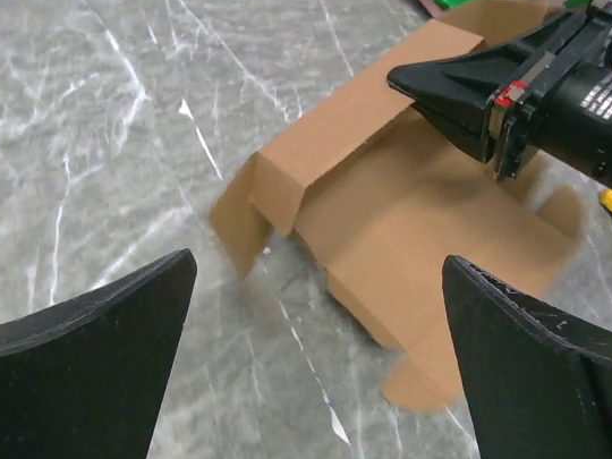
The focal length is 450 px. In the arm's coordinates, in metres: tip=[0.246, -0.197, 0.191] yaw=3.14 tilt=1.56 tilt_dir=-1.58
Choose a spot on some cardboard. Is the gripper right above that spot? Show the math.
Cardboard: at (362, 181)
Where the gripper would land: (232, 402)
Gap right in the picture ~ 0.078 m
Gap up in the picture ~ 0.179 m
Picture right, in the arm's axes = (cos(yaw), sin(yaw)) = (cos(3.14), sin(3.14)) = (-1.000, 0.002)
Picture up, in the arm's axes = (-sin(yaw), cos(yaw)) = (-0.002, -1.000)
Move = gap right * picture right + gap up * picture up = 0.078 * (-1.000, 0.002) + 0.179 * (-0.002, -1.000) = (-0.078, -0.179) m
New position = tip + move = (0.246, -0.197) + (-0.078, -0.179) = (0.168, -0.376) m
Distance to move = sqrt((-0.078)**2 + (-0.179)**2) = 0.195 m
Lined up (within 0.02 m)? 0.195 >= 0.02, so no
